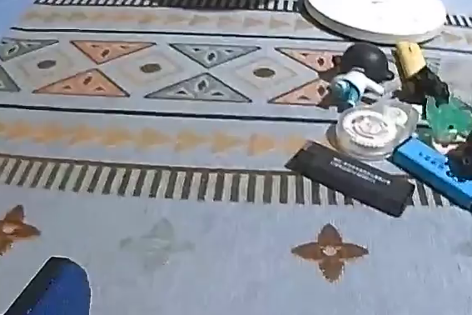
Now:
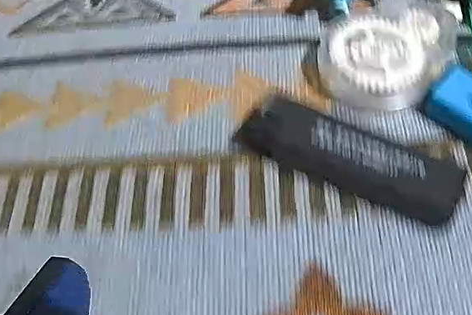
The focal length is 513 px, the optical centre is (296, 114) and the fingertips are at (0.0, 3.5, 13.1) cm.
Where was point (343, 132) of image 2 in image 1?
[347, 164]
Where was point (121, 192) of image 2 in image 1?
[224, 184]
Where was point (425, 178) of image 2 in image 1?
[391, 187]
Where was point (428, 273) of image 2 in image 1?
[389, 235]
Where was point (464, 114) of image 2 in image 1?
[415, 160]
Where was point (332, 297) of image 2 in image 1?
[338, 239]
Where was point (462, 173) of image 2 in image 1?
[411, 191]
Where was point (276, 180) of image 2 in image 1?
[309, 187]
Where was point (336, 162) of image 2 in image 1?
[343, 176]
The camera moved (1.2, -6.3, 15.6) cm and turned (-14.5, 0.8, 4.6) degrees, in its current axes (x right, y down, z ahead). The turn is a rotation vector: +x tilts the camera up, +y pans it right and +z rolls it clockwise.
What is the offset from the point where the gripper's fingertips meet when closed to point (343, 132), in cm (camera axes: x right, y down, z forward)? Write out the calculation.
Match in image 1: (347, 164)
Lens distortion: small
Corrected for the turn = (347, 164) rotated by (14.5, -0.8, -4.6) degrees = (339, 29)
Disparity in y = 29 - 132 = -103 px
Pixels from centre = 29 - 114 = -85 px
Depth = (focal length * move down - pixels from centre * move ahead) / disparity = (513 * (-6.3) - (-85) * 15.6) / (-103) = (-3231.9 - (-1326)) / (-103) = -1905.9 / (-103) = 18.5 cm
Right of the camera = (x - centre x) * depth / focal length = (343 - 296) * 18.5 / 513 = 1.7 cm
Down from the camera = (y - centre y) * depth / focal length = (132 - 114) * 18.5 / 513 = 0.6 cm
From the fingertips = (right, down, depth) - fingertips = (1.7, 0.6, 18.5) - (0.0, 3.5, 13.1) = (1.7, -2.9, 5.4) cm
Would closing now pinch that exact spot? no
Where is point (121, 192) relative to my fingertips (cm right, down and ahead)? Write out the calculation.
Match in image 1: (224, 184)
Lens distortion: small
Corrected for the turn = (224, 184) rotated by (14.5, -0.8, -4.6) degrees = (218, 59)
Disparity in y = 59 - 192 = -133 px
Pixels from centre = 59 - 114 = -55 px
Depth = (focal length * move down - pixels from centre * move ahead) / disparity = (513 * (-6.3) - (-55) * 15.6) / (-133) = (-3231.9 - (-858)) / (-133) = -2373.9 / (-133) = 17.8 cm
Right of the camera: about -6.4 cm
Down from the camera: about 2.8 cm
From the fingertips = (right, down, depth) - fingertips = (-6.4, 2.8, 17.8) - (0.0, 3.5, 13.1) = (-6.4, -0.7, 4.7) cm
Would closing now pinch that exact spot? no
